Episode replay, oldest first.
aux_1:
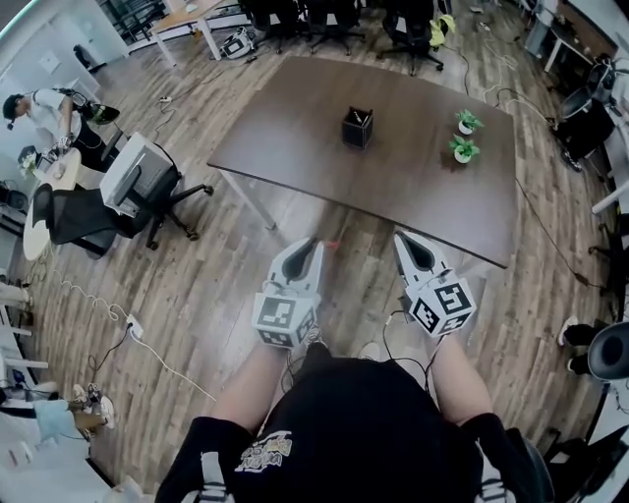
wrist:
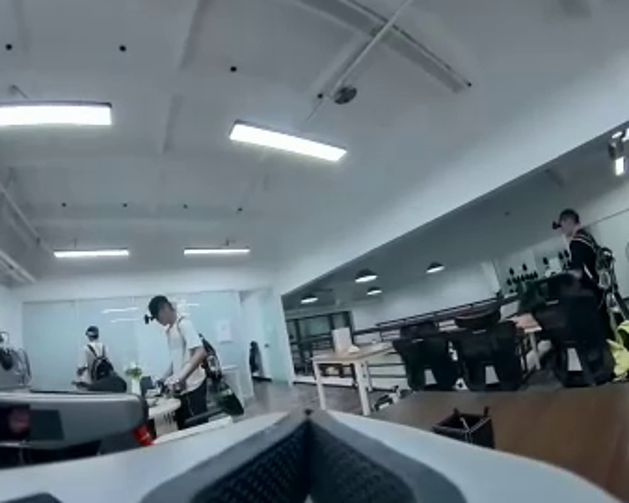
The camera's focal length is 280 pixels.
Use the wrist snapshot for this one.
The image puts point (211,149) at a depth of 3.64m.
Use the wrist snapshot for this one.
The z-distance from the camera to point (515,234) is 4.39m.
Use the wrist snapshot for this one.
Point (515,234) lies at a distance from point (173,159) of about 5.67m.
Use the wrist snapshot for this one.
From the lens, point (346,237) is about 4.75m away.
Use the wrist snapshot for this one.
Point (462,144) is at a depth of 2.97m.
